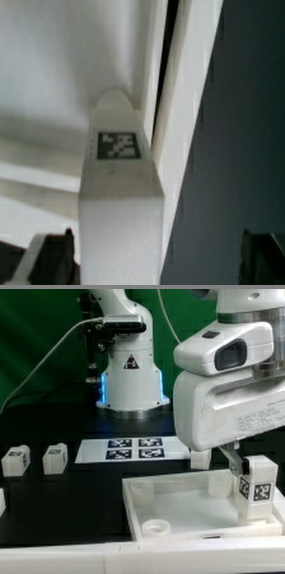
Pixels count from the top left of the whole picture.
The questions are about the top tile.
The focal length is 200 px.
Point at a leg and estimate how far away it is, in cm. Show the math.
Pixel: (121, 191)
Endpoints: (80, 186), (160, 186)
Apparent span = 160 - 80 = 80 px
Real span ~ 3.1 cm
Distance from the camera = focal length * real span / apparent span = 200 * 3.1 / 80 = 7.8 cm
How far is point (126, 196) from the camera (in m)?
0.074
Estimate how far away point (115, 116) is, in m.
0.126
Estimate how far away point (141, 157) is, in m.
0.094
